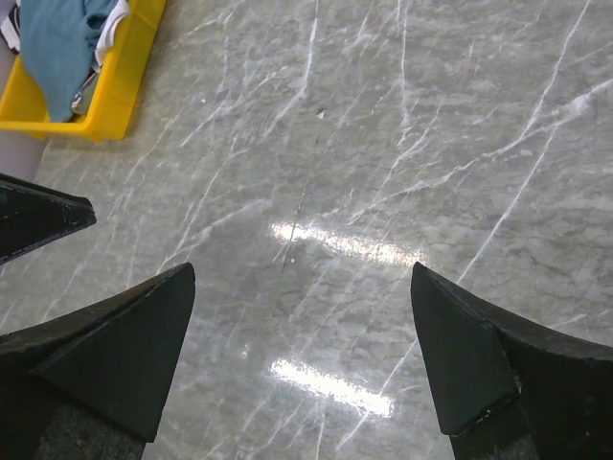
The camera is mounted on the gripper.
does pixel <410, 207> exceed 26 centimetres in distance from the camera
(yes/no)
Yes

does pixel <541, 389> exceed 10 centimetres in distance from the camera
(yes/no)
No

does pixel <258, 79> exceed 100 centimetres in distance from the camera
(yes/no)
No

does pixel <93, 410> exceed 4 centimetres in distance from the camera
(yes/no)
Yes

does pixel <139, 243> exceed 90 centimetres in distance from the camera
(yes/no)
No

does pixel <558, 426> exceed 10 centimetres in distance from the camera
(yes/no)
No

